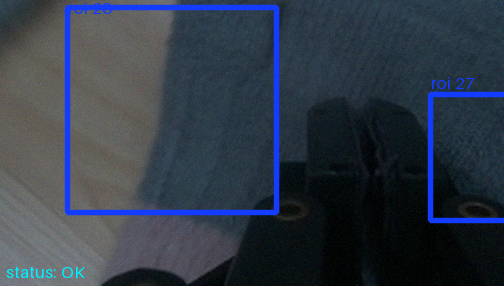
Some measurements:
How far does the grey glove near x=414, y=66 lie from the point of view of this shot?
around 9.4 cm
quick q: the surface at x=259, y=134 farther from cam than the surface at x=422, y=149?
yes
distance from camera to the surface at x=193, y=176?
around 11.1 cm
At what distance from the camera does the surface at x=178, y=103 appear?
around 11.4 cm
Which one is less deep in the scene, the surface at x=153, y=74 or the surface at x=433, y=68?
the surface at x=433, y=68
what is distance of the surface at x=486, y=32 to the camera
around 8.7 cm
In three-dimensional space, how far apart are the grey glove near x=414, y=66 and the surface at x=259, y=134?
around 3.8 cm
